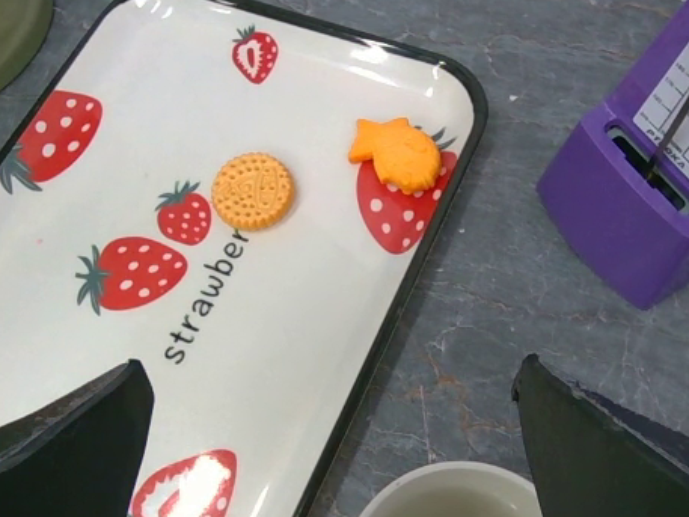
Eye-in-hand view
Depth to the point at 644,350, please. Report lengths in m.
0.331 m
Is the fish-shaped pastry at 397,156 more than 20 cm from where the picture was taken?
yes
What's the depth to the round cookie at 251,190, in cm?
37.7 cm
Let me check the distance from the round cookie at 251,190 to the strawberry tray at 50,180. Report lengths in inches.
5.2 in
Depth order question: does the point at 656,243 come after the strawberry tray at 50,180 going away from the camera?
no
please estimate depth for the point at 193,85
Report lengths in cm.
42.6 cm
